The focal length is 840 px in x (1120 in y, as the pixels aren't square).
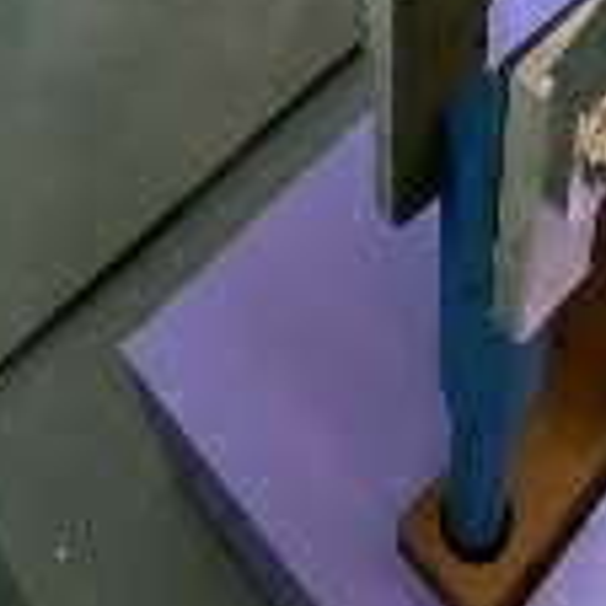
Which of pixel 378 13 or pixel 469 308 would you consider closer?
pixel 378 13

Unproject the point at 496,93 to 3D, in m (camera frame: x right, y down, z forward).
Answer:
(0.031, -0.025, 0.134)

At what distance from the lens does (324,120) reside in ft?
1.263

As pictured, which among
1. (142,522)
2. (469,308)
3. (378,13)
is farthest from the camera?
(142,522)

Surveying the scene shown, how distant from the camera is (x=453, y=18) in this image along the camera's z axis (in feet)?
0.443

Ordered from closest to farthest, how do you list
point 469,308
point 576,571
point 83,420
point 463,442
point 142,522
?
point 469,308 → point 463,442 → point 576,571 → point 142,522 → point 83,420

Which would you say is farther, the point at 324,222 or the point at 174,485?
the point at 174,485

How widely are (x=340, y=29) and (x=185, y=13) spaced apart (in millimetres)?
71

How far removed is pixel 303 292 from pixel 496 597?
10.0 cm

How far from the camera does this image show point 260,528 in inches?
9.14

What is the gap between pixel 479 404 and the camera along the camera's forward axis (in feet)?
0.567

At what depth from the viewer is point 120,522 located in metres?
0.303

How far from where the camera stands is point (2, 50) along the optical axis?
13.38 inches

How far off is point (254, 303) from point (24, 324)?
0.388 feet

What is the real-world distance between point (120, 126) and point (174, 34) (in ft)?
0.120

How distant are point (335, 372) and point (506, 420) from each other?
0.085 metres

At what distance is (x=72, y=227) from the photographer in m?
0.350

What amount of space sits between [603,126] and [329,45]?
29.3cm

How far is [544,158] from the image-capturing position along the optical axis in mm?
111

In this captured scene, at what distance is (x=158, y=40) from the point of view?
36.2 cm

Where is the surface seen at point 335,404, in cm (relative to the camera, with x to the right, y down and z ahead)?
(1.0, 2.3, 24.7)

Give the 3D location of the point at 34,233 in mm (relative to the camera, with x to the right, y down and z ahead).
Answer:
(-102, -19, 345)

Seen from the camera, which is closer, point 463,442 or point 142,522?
point 463,442
